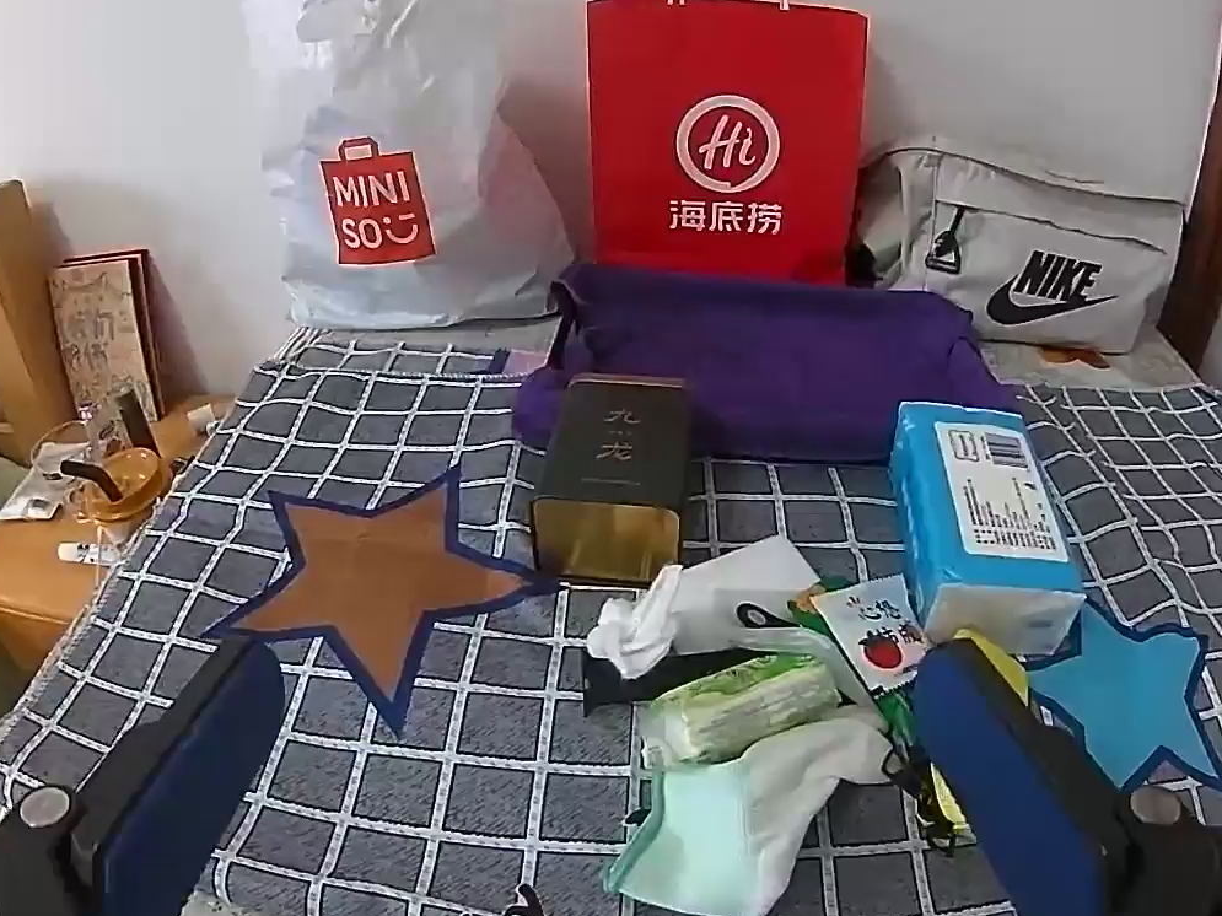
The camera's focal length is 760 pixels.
Query: If the blue tissue pack seen at 983,523 were pushed directly toward the centre of the photo, which way would it move in the image, left or right?
Result: Left
Query: Camera's view: is leftward or rightward the way to push the blue tissue pack seen at 983,523 so it ends up touching the brown star?
Result: Leftward
Query: If the brown star stays put and the green tissue pack seen at 743,701 is nudged so they touch, which way is the green tissue pack seen at 743,701 nudged, right or left, as the camera sees it?
Result: Left
Query: If you could just squeeze the black tin seen at 614,486 through an opening, would the Miniso bag seen at 393,167 make it through that same opening?
Result: No
